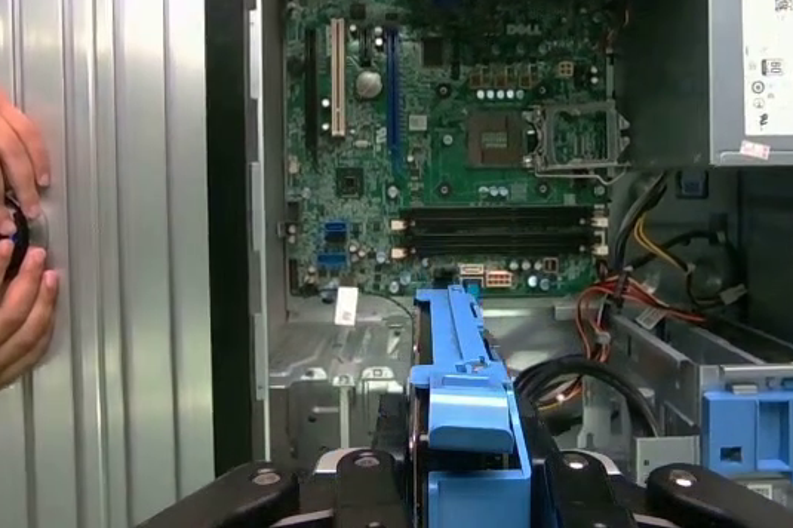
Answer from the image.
Q: With 12 o'clock as straight ahead, which is closer to the direction of the light-blue latch plate at (x=780, y=423) for a viewer at the camera looking where it looks: 3 o'clock or 9 o'clock?
A: 3 o'clock.
Q: Which image direction, right or left, takes a centred tool away from the grey power supply?
A: Left.
Q: To group a napkin with the grey power supply, which side of the photo, left or right, should it be placed on?
A: Right.
